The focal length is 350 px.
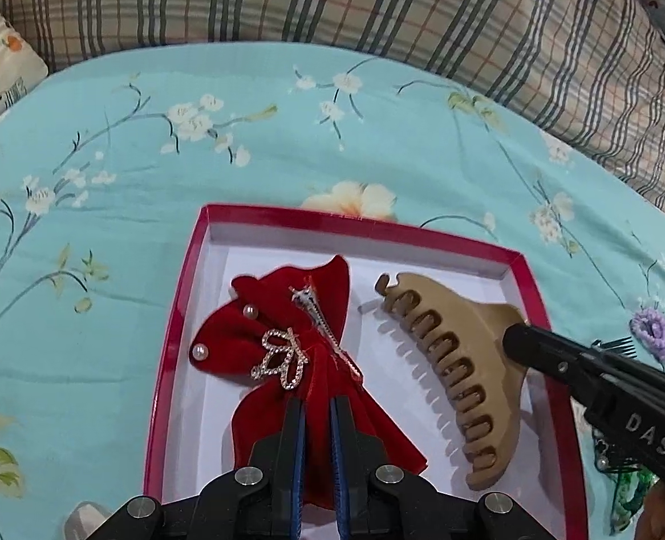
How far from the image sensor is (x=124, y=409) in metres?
0.137

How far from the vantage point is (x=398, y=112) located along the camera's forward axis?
0.292 m

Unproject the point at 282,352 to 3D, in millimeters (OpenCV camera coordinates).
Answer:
(-22, 36, 152)

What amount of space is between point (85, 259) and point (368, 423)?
0.183 m

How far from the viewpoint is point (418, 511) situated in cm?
6.0

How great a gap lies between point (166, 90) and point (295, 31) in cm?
13.7

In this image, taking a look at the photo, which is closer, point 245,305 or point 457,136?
point 245,305

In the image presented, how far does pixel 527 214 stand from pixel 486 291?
0.119 metres

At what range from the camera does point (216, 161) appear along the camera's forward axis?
0.774 ft

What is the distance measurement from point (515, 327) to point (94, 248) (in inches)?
9.52

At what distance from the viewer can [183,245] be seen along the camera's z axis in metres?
0.197

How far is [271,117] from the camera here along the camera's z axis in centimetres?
26.5

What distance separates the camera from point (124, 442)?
128 mm

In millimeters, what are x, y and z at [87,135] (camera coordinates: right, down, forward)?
(-195, -118, 222)

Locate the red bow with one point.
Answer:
(305, 360)

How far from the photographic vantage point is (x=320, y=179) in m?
0.249

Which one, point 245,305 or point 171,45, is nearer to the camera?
point 245,305

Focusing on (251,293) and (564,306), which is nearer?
(251,293)
